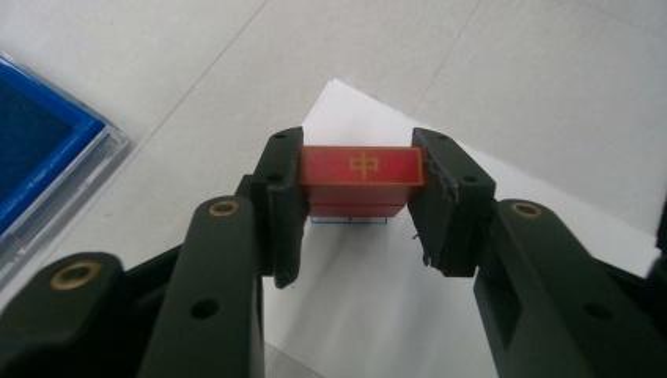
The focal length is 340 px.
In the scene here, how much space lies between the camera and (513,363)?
0.066 meters

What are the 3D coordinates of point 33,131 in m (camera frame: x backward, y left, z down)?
(-0.129, 0.114, -0.022)

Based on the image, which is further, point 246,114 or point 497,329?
point 246,114

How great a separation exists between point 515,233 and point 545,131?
102 mm

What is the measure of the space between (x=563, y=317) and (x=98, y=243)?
0.148m

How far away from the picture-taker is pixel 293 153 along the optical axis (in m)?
0.095

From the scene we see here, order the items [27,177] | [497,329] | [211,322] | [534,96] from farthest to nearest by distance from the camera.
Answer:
[534,96] > [27,177] > [497,329] > [211,322]

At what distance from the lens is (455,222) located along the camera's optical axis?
3.31 inches

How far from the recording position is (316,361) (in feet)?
0.388

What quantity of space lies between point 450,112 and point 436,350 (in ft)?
0.318

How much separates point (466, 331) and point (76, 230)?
0.501ft

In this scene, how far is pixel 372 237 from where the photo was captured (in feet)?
0.434

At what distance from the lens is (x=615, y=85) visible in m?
0.157

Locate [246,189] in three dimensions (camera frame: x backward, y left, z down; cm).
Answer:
(-9.0, 2.3, 0.0)

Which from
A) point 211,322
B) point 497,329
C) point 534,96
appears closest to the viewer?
point 211,322

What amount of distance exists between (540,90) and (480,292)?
11.7 cm

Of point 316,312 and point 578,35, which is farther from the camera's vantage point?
point 578,35

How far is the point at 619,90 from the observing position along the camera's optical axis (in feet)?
0.513

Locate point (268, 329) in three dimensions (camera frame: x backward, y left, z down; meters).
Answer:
(-0.121, 0.023, 0.050)

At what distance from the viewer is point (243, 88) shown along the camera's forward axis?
153 millimetres

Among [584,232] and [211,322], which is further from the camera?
[584,232]

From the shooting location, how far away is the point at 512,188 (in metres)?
0.140

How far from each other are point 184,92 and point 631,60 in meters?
0.210
